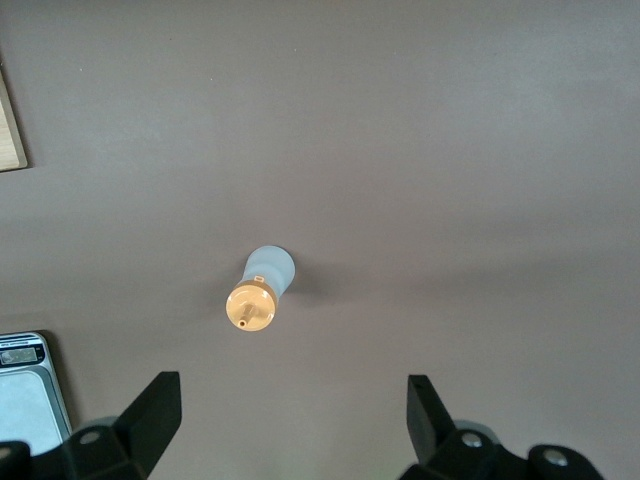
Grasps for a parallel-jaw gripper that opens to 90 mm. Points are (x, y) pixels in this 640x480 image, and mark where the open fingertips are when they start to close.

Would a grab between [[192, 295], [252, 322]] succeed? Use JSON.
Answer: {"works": false, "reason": "finger_hits_object"}

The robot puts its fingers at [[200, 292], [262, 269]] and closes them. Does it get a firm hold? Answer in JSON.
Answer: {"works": false, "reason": "slips"}

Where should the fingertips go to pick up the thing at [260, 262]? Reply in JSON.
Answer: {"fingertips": [[226, 281], [285, 311]]}

